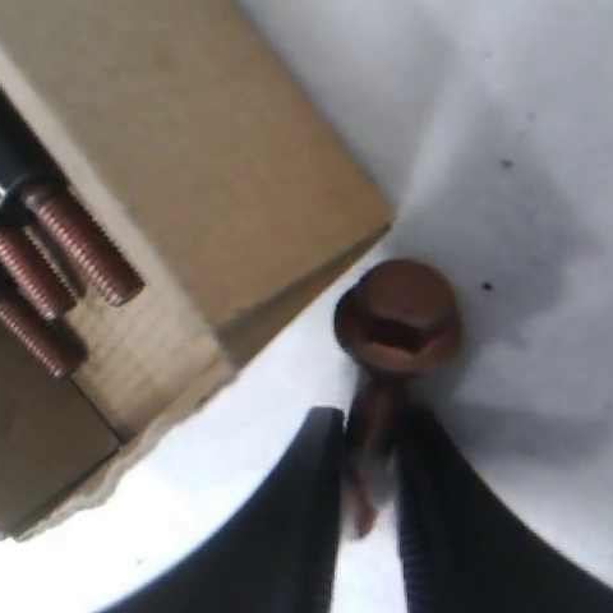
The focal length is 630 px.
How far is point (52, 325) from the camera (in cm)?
18.8
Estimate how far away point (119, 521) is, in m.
0.233
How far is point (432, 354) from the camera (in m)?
0.099
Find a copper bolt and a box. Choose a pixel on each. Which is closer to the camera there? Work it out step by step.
Copper bolt: pixel (61, 216), depth ≈ 14.4 cm
Box: pixel (187, 139), depth ≈ 8.1 cm
Compare the depths: 8.1 < 14.4
Closer to the camera: box
